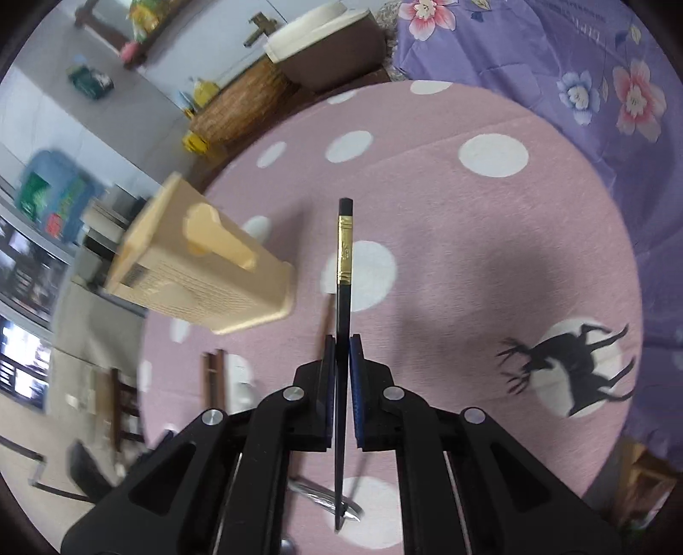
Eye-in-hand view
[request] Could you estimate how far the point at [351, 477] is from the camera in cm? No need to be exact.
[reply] Approximately 16 cm
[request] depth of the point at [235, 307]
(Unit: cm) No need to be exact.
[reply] Approximately 24 cm
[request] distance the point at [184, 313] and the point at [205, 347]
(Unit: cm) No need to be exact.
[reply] Approximately 10 cm
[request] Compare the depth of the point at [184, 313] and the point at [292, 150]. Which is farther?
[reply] The point at [292, 150]
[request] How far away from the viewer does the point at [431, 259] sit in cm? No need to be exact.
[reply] Approximately 20 cm
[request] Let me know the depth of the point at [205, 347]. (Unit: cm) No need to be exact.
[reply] Approximately 31 cm
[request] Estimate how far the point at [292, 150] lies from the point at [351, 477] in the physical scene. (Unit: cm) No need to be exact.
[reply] Approximately 46 cm
